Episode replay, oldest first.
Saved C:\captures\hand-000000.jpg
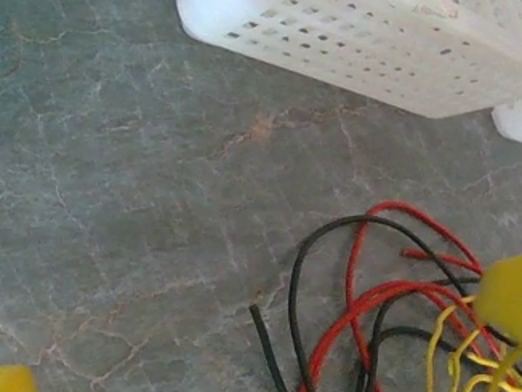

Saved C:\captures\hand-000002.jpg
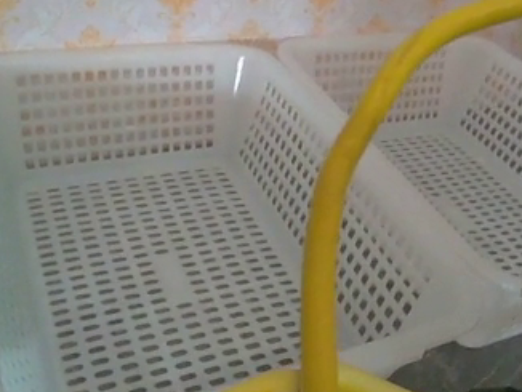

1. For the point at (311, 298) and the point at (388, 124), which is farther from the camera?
The point at (388, 124)
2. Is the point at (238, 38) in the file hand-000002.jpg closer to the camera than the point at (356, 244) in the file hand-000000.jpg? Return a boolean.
False
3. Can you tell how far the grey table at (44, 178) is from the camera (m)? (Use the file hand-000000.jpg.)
0.226 metres
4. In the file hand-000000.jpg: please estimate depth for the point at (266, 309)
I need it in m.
0.263 metres
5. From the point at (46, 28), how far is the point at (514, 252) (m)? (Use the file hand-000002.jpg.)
0.433 metres
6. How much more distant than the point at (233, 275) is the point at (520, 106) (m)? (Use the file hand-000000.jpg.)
0.173 metres
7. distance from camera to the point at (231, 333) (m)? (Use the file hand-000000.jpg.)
0.249 metres
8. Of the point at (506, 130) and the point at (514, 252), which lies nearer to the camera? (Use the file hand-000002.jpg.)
The point at (514, 252)
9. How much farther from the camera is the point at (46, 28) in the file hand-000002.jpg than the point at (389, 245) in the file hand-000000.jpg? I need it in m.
0.174 metres
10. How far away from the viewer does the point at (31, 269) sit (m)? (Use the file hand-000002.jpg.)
0.456 metres
